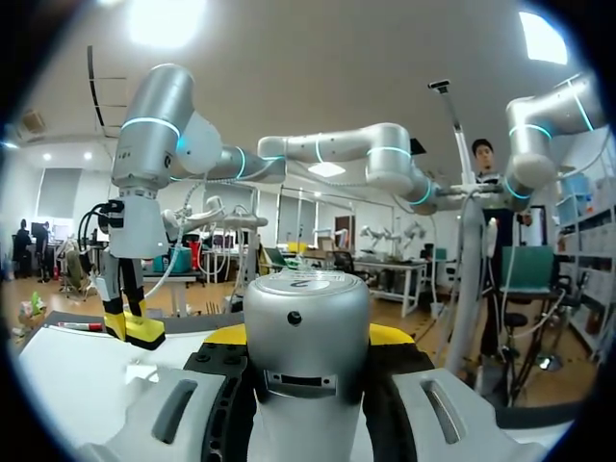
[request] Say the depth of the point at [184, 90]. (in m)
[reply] Roughly 0.190 m from the viewpoint.
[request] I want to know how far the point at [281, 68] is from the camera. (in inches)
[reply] 56.7 in from the camera.
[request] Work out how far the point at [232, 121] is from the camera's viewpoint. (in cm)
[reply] That's 236.9 cm.
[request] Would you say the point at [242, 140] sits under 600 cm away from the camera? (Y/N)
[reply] Y
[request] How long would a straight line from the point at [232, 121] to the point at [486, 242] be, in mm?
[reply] ~3044 mm
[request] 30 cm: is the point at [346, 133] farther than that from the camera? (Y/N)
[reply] Y
